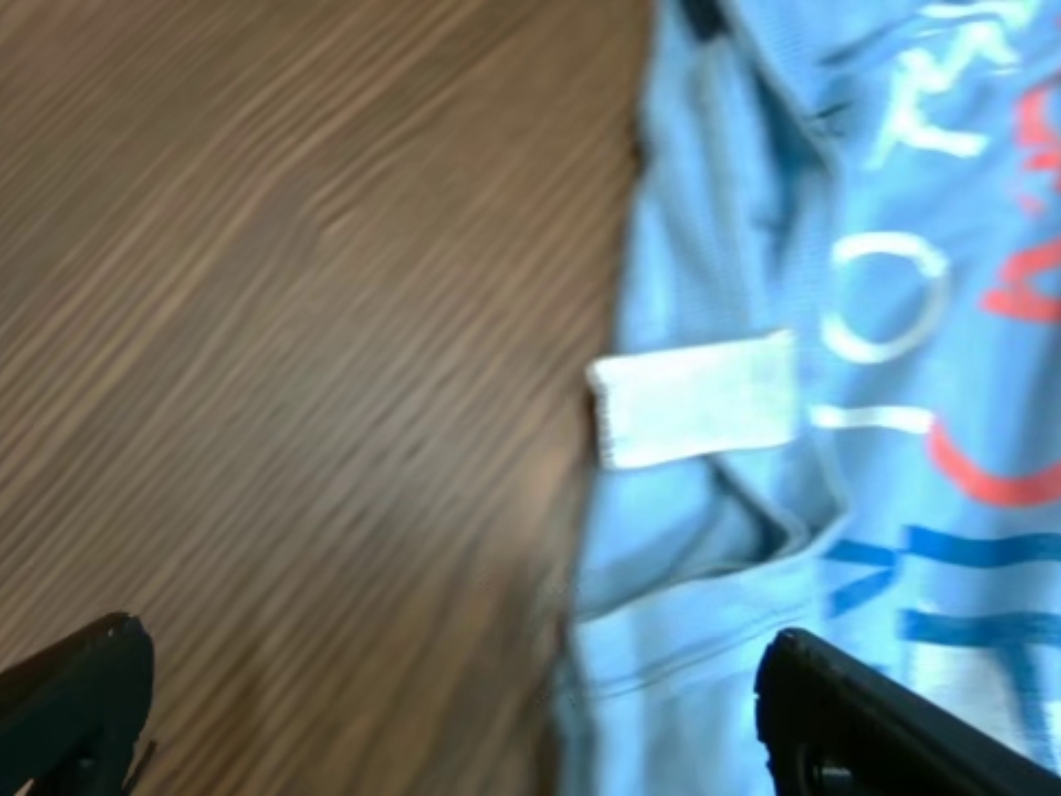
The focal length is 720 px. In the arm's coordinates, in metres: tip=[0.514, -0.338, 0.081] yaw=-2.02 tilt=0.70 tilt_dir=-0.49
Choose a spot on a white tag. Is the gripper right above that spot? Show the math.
White tag: at (690, 401)
Going straight down, the gripper lands at: (443, 621)
Error right in the picture ≈ 0.058 m
Error up in the picture ≈ 0.051 m
Picture right, in the arm's axes = (cos(yaw), sin(yaw)) = (cos(-2.02), sin(-2.02)) = (-0.434, -0.901)
Picture up, in the arm's axes = (-sin(yaw), cos(yaw)) = (0.901, -0.434)
Move = error right * picture right + error up * picture up = 0.058 * (-0.434, -0.901) + 0.051 * (0.901, -0.434) = (0.021, -0.074) m
New position = tip + move = (0.514, -0.338) + (0.021, -0.074) = (0.535, -0.412) m
Length of the move = sqrt(0.021^2 + (-0.074)^2) = 0.077 m
Lined up (within 0.02 m)? 0.077 >= 0.02, so no
